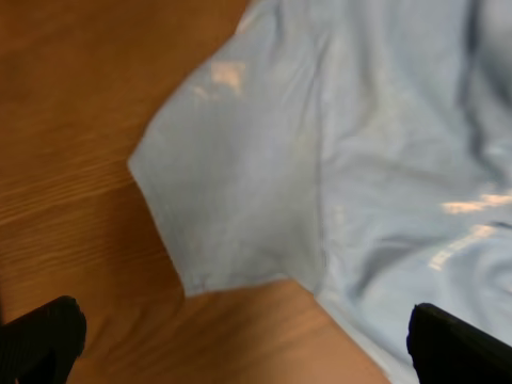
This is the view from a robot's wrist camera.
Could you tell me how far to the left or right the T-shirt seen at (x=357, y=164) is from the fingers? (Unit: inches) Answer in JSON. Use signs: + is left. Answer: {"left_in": -3.3}
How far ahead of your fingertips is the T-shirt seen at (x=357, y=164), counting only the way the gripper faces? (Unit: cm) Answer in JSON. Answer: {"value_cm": 17.4}
